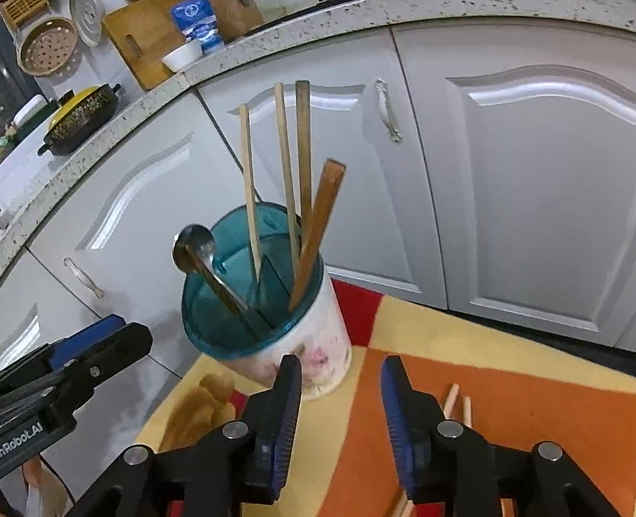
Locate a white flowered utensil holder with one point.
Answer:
(303, 358)

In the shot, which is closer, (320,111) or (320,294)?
(320,294)

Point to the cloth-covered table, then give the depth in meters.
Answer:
(549, 417), 0.191 meters

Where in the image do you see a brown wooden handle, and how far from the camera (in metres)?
[319,228], 0.174 metres

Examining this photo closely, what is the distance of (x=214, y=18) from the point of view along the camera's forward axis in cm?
73.9

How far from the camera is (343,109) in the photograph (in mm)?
506

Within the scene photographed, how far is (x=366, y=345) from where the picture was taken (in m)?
0.307

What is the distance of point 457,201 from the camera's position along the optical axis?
52.9cm

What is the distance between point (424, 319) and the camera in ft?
0.990

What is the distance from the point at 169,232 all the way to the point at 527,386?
67.1 centimetres

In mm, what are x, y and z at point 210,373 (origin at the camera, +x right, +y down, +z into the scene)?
(-125, 131, 355)

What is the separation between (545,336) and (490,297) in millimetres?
198

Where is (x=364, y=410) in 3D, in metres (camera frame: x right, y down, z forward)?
(0.039, 0.130, 0.263)

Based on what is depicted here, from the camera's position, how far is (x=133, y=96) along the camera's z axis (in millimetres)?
811

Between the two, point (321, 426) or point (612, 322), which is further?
point (612, 322)

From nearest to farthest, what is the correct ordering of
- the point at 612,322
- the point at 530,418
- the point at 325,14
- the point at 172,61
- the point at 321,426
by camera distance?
1. the point at 530,418
2. the point at 321,426
3. the point at 325,14
4. the point at 612,322
5. the point at 172,61

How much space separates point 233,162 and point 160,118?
0.222 metres

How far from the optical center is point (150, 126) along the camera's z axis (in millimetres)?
568

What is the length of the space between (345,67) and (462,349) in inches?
16.38

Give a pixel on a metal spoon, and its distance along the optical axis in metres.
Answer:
(195, 244), 0.261 metres

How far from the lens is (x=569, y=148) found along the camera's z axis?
33.9cm
